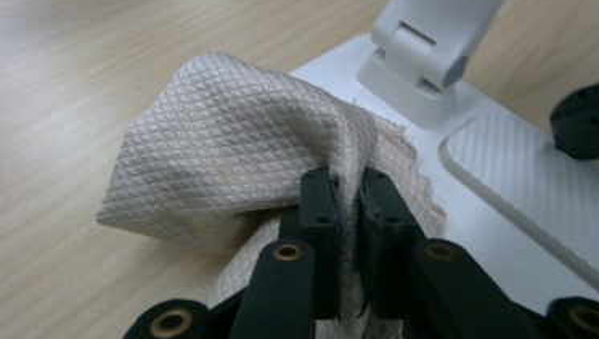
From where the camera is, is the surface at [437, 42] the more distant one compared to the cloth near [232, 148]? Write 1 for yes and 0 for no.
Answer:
1
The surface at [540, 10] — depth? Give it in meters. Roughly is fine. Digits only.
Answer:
0.22
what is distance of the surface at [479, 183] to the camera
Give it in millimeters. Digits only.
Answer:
122
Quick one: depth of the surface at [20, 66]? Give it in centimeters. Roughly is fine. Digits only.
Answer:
20
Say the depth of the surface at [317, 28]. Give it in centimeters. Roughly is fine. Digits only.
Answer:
22
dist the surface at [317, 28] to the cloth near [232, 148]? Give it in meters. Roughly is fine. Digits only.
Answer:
0.16
